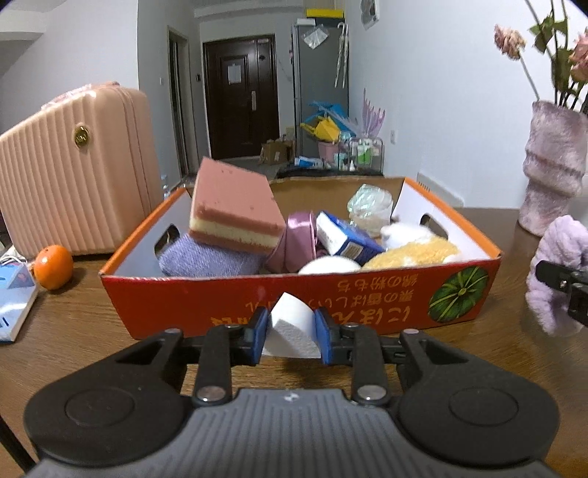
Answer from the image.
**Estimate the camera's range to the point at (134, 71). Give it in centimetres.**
Approximately 182.0 centimetres.

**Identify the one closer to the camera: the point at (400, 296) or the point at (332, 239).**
The point at (400, 296).

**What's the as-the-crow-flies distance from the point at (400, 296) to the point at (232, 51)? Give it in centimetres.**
Approximately 468.8 centimetres.

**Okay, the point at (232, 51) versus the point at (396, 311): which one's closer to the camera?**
The point at (396, 311).

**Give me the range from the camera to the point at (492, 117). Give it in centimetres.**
Approximately 66.3 centimetres.

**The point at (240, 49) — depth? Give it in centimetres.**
Approximately 350.5 centimetres.

